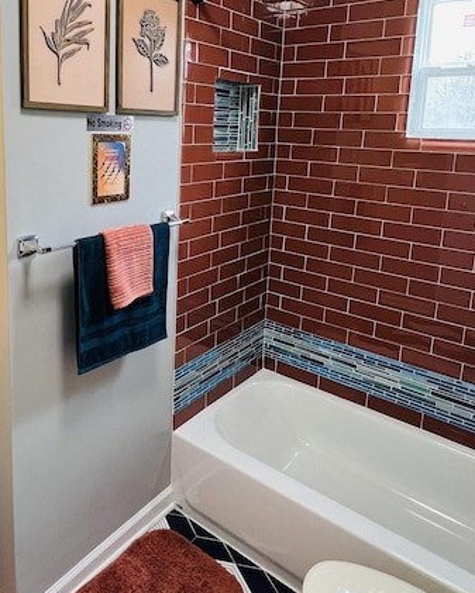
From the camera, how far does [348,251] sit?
253cm

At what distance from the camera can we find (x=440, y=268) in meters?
2.34

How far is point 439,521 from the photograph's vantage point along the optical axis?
7.95ft

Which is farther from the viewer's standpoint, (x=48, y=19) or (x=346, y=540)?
(x=346, y=540)

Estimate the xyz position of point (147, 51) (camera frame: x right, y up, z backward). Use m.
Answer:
(-0.31, 0.84, -1.64)

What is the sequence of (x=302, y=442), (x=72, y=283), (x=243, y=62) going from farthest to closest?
1. (x=302, y=442)
2. (x=243, y=62)
3. (x=72, y=283)

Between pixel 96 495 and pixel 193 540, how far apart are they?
1.72 ft

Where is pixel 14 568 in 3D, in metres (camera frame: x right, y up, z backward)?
(-0.71, -0.85, -1.61)

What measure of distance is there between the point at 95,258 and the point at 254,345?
4.55ft

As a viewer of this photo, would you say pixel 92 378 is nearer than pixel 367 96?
Yes

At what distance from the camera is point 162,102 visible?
5.76 ft

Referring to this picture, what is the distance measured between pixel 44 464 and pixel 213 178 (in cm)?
129

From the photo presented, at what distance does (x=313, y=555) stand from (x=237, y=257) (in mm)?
1238

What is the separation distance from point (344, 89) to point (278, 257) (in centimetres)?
87

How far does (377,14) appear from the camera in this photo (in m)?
2.22

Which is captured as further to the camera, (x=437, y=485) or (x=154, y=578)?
(x=437, y=485)

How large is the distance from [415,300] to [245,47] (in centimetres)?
134

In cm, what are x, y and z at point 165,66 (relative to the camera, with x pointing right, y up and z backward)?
(-26, 83, -174)

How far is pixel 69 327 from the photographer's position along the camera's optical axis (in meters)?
1.60

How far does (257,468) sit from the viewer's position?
208cm

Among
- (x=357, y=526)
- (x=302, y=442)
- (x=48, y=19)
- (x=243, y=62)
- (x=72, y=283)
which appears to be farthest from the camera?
(x=302, y=442)

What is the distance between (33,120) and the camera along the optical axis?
132 cm

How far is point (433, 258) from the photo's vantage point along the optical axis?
234 centimetres
